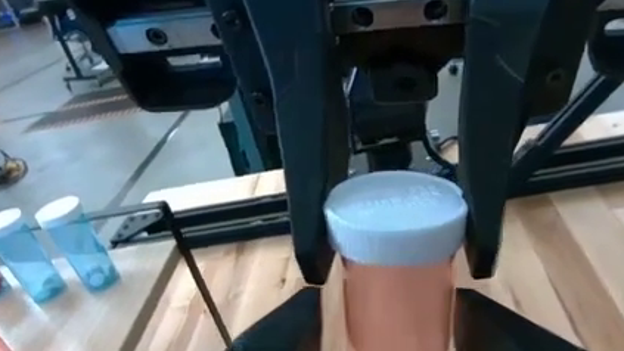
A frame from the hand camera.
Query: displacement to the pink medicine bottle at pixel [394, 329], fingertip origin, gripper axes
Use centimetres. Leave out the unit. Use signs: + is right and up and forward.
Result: -0.1, -0.2, -0.4
